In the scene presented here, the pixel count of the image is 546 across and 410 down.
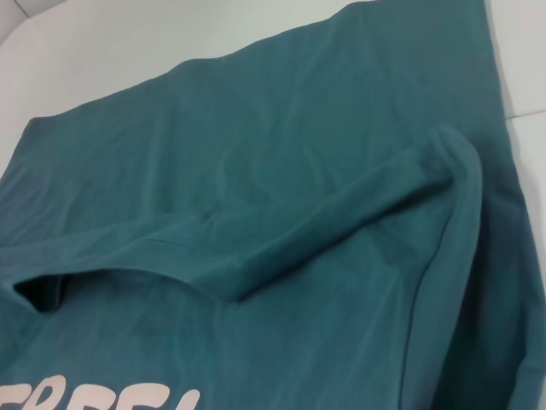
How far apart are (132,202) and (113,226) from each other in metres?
0.03

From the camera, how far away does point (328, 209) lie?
0.33 metres

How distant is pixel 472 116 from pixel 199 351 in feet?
0.73

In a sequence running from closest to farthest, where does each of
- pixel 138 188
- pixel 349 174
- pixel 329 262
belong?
1. pixel 329 262
2. pixel 349 174
3. pixel 138 188

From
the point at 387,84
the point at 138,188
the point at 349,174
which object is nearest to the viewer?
the point at 349,174

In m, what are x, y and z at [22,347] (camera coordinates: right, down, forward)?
(-0.185, 0.102, 0.379)

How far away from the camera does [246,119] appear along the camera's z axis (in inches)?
17.65

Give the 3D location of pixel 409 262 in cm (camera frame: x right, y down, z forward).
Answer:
(7.0, 3.0, 27.8)

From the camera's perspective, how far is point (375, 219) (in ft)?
1.01

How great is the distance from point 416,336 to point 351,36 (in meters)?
0.30

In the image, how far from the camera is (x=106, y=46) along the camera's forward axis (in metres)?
0.73

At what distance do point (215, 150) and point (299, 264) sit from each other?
0.539 ft

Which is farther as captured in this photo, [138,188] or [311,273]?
[138,188]

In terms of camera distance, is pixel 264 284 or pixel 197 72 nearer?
pixel 264 284

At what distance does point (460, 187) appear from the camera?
292 mm

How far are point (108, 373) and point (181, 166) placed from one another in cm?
18.5

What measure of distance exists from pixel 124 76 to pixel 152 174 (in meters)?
0.23

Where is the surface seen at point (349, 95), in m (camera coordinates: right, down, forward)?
(0.056, -0.087, 0.404)

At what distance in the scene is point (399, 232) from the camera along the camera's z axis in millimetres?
294

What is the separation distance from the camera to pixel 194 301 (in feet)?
1.09

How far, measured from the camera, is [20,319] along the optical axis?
0.40 metres

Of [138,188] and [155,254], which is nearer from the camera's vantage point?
[155,254]

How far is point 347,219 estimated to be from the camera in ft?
1.04
